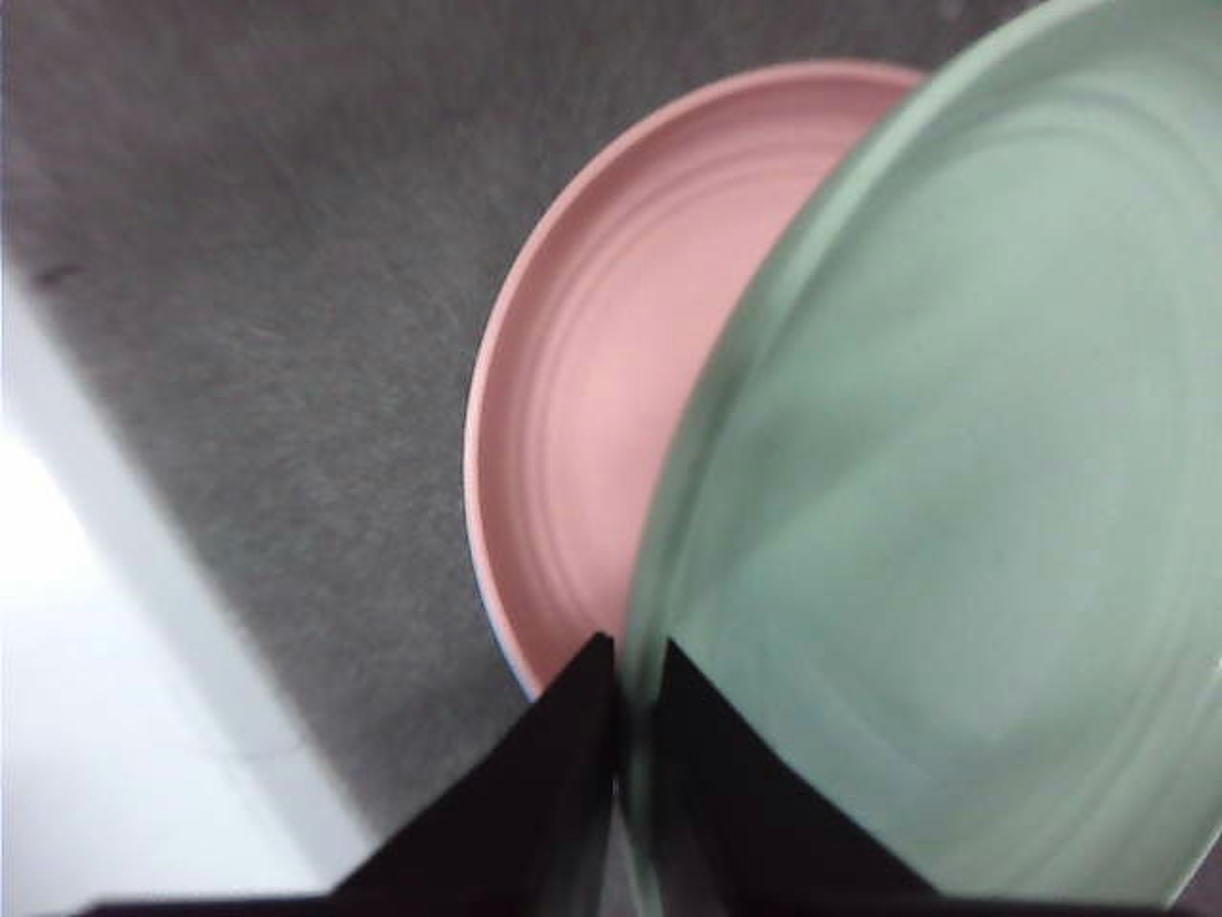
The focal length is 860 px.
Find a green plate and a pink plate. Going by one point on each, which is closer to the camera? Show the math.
Green plate: pixel (955, 518), depth ≈ 15.8 cm
Pink plate: pixel (611, 365), depth ≈ 23.1 cm
Depths: 15.8 < 23.1
Closer to the camera: green plate
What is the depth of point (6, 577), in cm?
20.9
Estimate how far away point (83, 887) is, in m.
0.210
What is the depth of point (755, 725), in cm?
14.1
